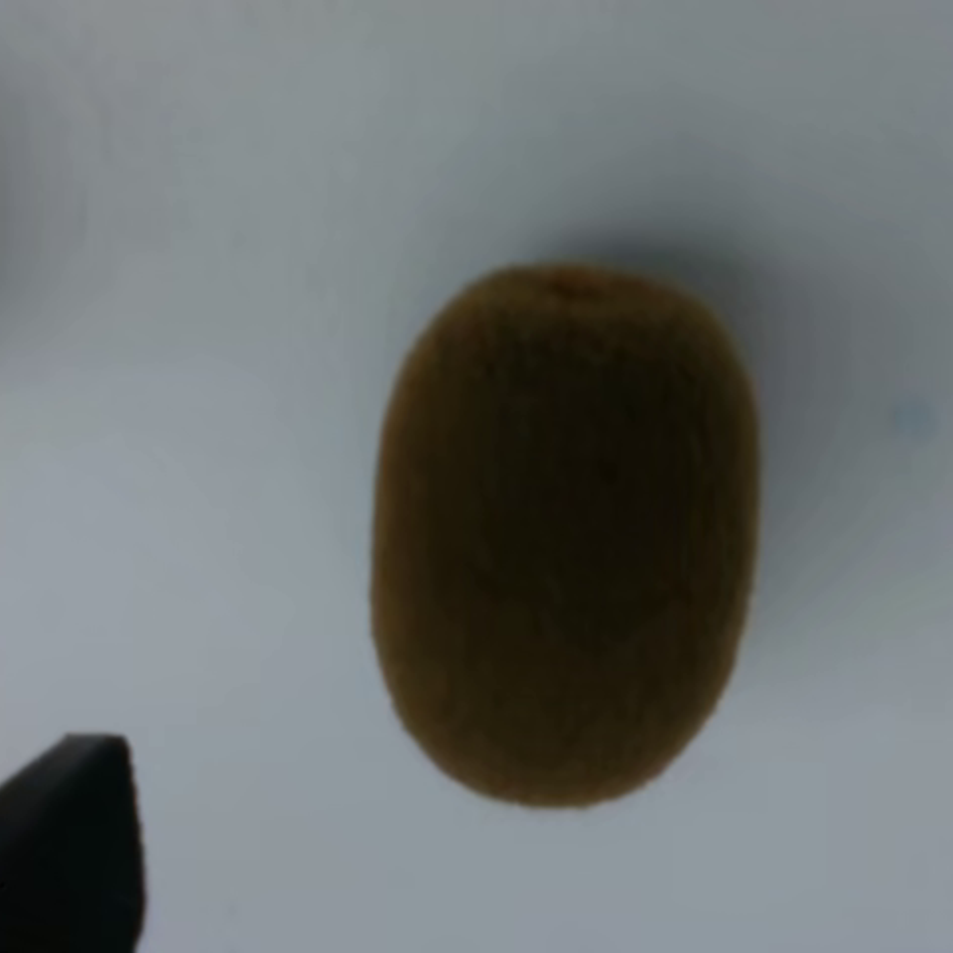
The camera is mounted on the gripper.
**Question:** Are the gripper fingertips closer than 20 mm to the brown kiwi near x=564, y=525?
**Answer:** No

